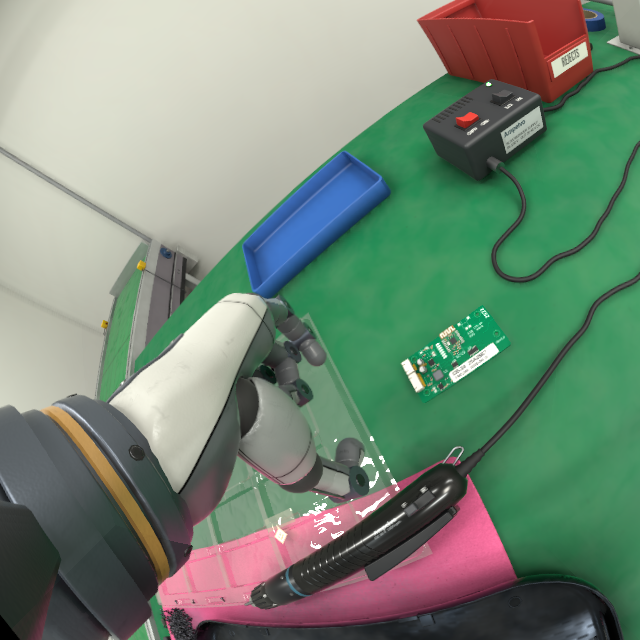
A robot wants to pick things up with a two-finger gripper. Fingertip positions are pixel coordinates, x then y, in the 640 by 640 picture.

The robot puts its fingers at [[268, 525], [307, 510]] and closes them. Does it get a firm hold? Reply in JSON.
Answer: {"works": false, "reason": "slips"}

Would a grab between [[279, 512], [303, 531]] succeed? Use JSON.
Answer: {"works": false, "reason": "misses"}

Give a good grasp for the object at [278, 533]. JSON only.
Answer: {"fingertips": [[274, 524], [298, 543]]}

